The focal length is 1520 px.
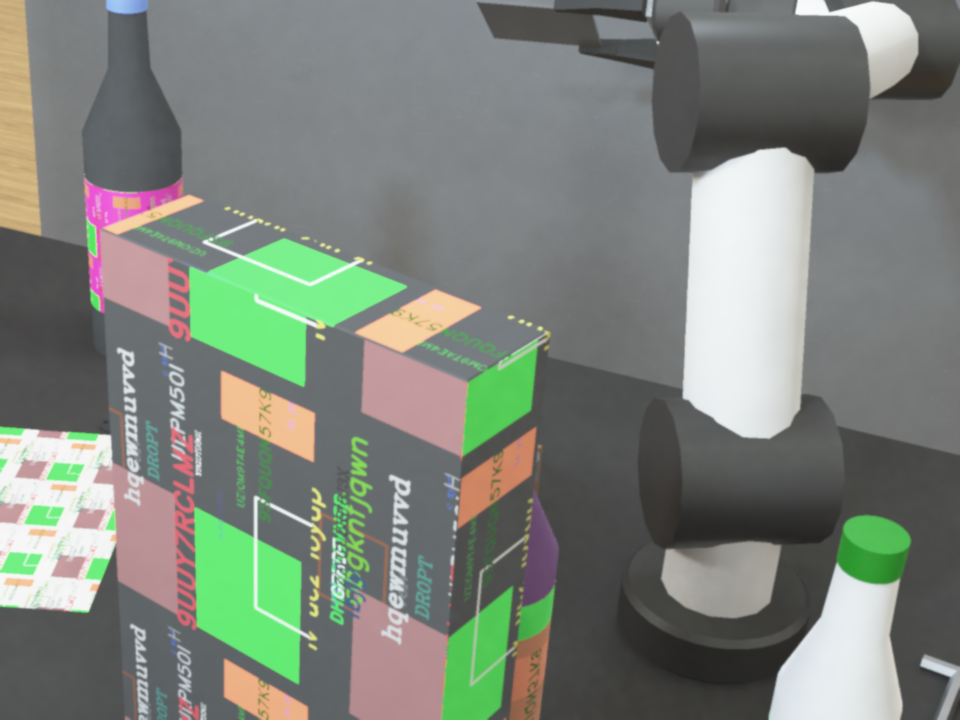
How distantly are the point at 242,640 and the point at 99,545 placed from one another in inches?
12.52

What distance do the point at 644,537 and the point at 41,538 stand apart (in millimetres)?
416

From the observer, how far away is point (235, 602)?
734mm

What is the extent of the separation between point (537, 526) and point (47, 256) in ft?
2.509

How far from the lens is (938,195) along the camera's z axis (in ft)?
4.867

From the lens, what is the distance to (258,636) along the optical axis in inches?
28.87

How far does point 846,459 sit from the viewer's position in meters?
1.196

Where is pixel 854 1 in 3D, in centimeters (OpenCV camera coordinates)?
(30.4, -29.1, 123.6)

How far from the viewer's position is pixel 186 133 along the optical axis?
1.760 meters

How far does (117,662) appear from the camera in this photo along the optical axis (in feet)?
3.035

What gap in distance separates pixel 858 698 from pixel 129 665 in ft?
1.235

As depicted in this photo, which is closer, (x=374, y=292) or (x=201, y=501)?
(x=374, y=292)

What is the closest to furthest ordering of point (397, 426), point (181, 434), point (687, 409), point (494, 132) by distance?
1. point (397, 426)
2. point (181, 434)
3. point (687, 409)
4. point (494, 132)

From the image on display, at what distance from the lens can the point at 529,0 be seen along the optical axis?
1.545 meters

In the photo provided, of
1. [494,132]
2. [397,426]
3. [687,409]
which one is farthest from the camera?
[494,132]

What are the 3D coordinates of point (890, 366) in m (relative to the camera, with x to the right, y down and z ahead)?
(0.425, 0.007, 1.577)

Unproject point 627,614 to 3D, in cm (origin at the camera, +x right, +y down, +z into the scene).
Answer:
(9.4, 16.2, 96.9)

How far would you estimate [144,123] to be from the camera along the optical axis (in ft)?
3.818

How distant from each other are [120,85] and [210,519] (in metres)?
0.539

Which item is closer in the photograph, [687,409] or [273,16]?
[687,409]

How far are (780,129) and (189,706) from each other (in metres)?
0.451

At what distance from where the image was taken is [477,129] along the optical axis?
64.07 inches
